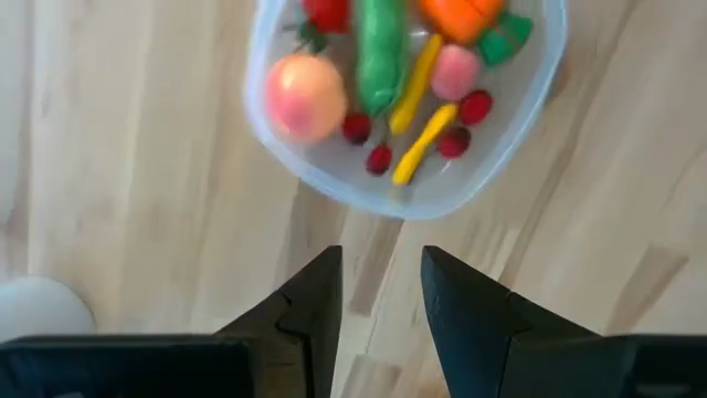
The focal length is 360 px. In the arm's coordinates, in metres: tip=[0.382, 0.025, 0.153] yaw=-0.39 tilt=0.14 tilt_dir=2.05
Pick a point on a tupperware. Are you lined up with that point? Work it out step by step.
Tupperware: at (403, 100)
Going straight down, the gripper lands at: (393, 174)
Error right in the image: about 0.005 m
Error up in the image: about 0.052 m
Image right, in the arm's axes = (cos(yaw), sin(yaw)) = (cos(-0.39), sin(-0.39)) = (0.925, -0.380)
Image up, in the arm's axes = (-sin(yaw), cos(yaw)) = (0.380, 0.925)
Move = error right * image right + error up * image up = 0.005 * (0.925, -0.380) + 0.052 * (0.380, 0.925) = (0.024, 0.046) m
Goal = tip + move = (0.382, 0.025) + (0.024, 0.046) = (0.406, 0.071) m
Length of the move = sqrt(0.024^2 + 0.046^2) = 0.052 m
Lined up (within 0.02 m)? 0.052 >= 0.02, so no
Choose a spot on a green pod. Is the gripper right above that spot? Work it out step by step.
Green pod: at (380, 58)
Going straight down, the gripper lands at: (393, 174)
Error right in the image: about -0.009 m
Error up in the image: about 0.075 m
Image right, in the arm's axes = (cos(yaw), sin(yaw)) = (cos(-0.39), sin(-0.39)) = (0.925, -0.380)
Image up, in the arm's axes = (-sin(yaw), cos(yaw)) = (0.380, 0.925)
Move = error right * image right + error up * image up = -0.009 * (0.925, -0.380) + 0.075 * (0.380, 0.925) = (0.020, 0.073) m
Goal = tip + move = (0.382, 0.025) + (0.020, 0.073) = (0.402, 0.098) m
Length of the move = sqrt(0.020^2 + 0.073^2) = 0.076 m
Lined up (within 0.02 m)? 0.076 >= 0.02, so no
